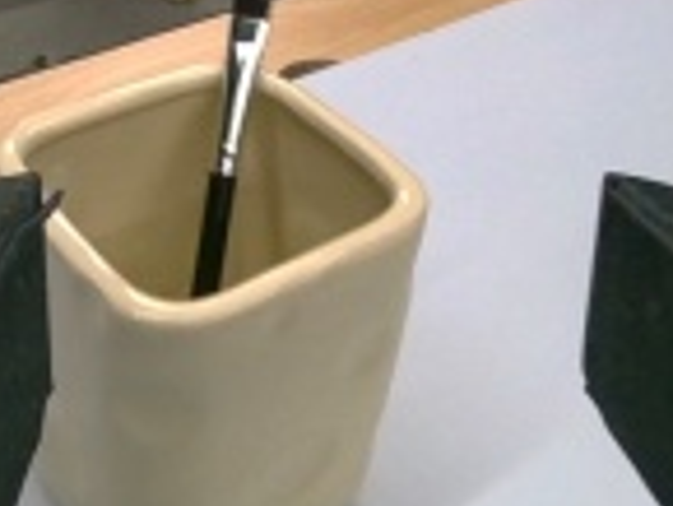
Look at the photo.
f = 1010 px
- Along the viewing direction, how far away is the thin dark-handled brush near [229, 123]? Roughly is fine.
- 25 cm
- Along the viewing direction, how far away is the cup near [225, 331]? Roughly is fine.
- 19 cm
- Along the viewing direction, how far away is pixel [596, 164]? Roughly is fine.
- 44 cm
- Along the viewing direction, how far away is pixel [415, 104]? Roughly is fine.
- 46 cm
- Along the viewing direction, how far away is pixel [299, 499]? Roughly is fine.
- 26 cm
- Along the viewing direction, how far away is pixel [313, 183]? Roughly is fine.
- 26 cm
